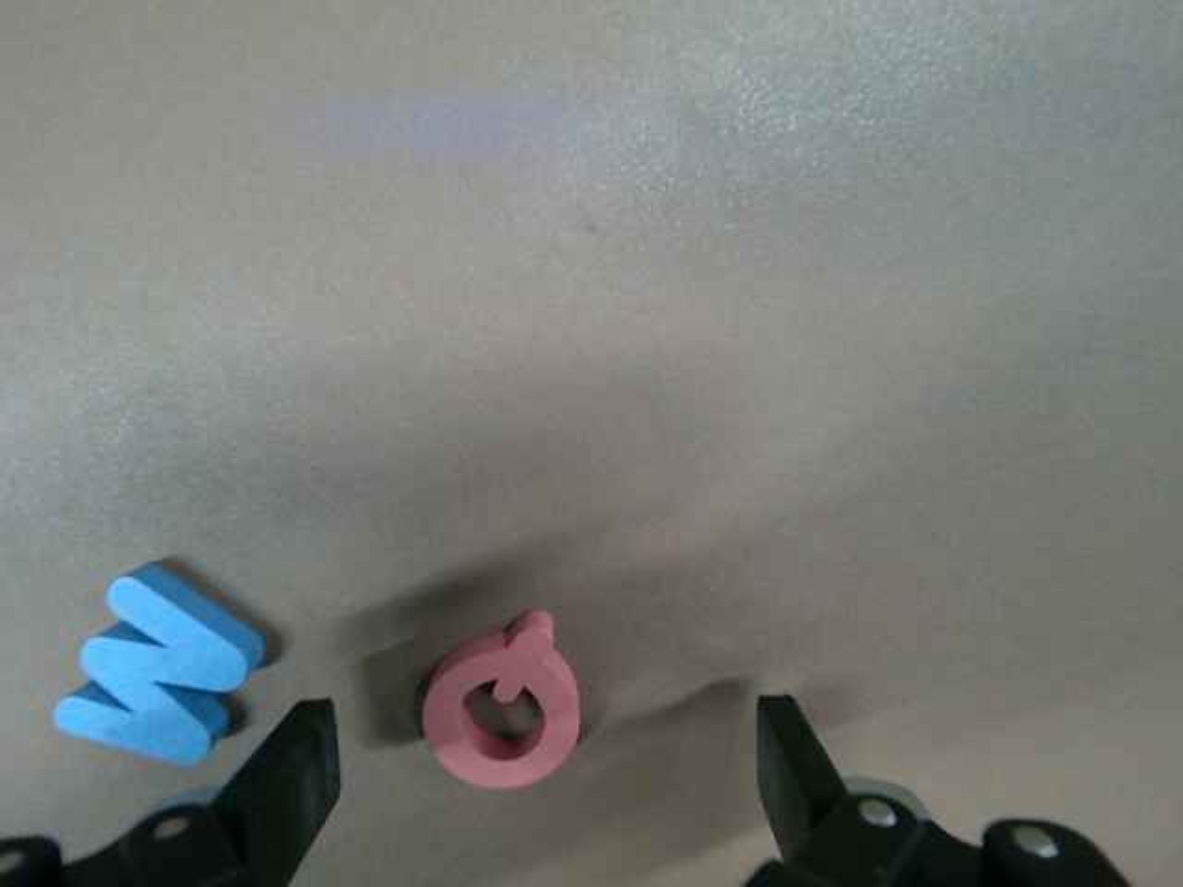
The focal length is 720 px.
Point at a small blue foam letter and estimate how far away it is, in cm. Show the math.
Position in the image: (178, 651)
Endpoints: (129, 749), (199, 594)
Size in pixels = √((199 - 129)² + (749 - 594)²) = 170 px
True size ≈ 3.7 cm
Distance from the camera = focal length · true size / size in pixels = 720 · 3.7 / 170 = 15.7 cm
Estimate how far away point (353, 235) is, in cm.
13.5
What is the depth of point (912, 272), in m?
0.139
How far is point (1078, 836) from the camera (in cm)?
9.5
